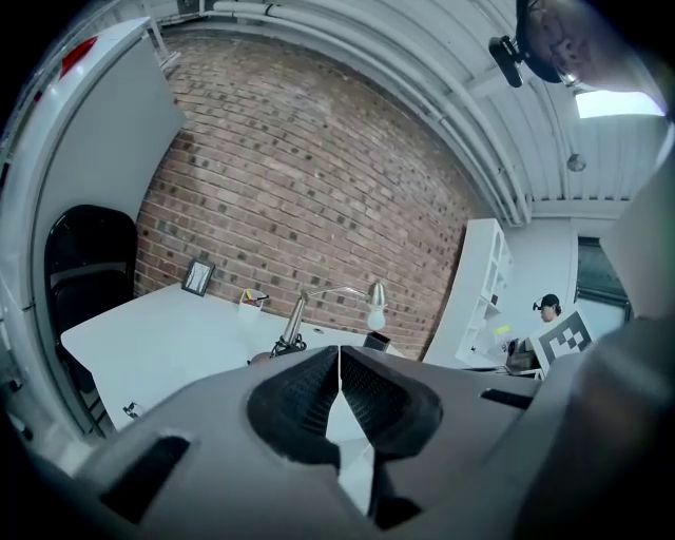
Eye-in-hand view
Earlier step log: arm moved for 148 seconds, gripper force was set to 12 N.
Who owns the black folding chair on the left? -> I can't tell from the photo who owns the chair.
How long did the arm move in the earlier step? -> 148 seconds
Range to the lamp at (295, 323)? No need to be exact. -> About 0.35 meters.
How far does the spot at pixel (225, 253) lie from the point of view of this shot? No need to be exact. -> About 0.64 meters.
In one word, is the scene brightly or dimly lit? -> Brightly
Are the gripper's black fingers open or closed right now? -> The gripper looks closed, with its finger tips meeting.
